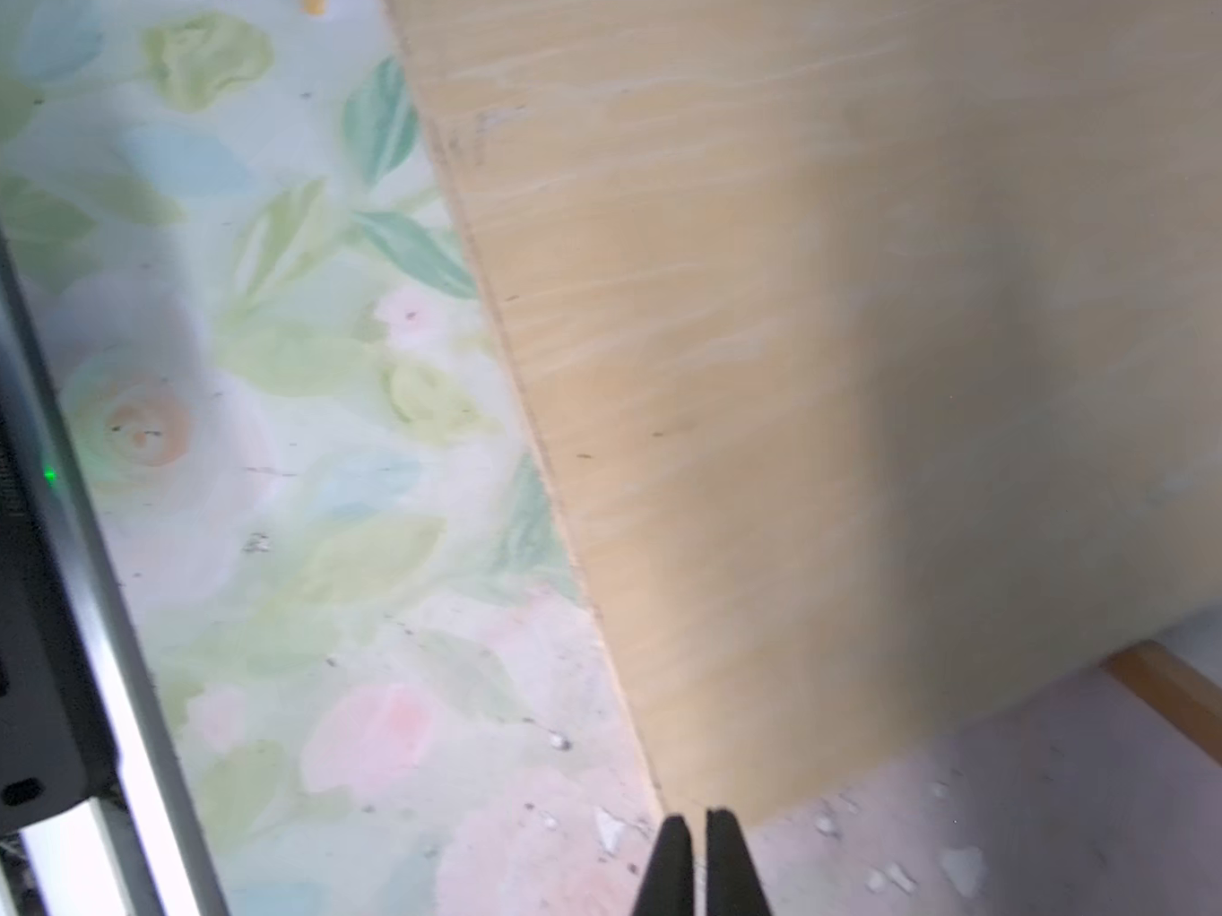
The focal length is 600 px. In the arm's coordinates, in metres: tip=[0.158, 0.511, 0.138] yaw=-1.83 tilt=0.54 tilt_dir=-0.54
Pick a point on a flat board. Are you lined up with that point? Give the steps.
Flat board: at (933, 309)
Where the gripper would land: (633, 669)
Error right in the image ≈ 0.113 m
Error up in the image ≈ 0.123 m
Image right, in the arm's axes = (cos(yaw), sin(yaw)) = (cos(-1.83), sin(-1.83)) = (-0.256, -0.967)
Image up, in the arm's axes = (-sin(yaw), cos(yaw)) = (0.967, -0.256)
Move = error right × image right + error up × image up = 0.113 × (-0.256, -0.967) + 0.123 × (0.967, -0.256) = (0.090, -0.141) m
Target = tip + move = (0.158, 0.511) + (0.090, -0.141) = (0.248, 0.370) m
Distance to move = √(0.090² + (-0.141)²) = 0.167 m
Lined up (within 0.02 m)? 0.167 ≥ 0.02, so no
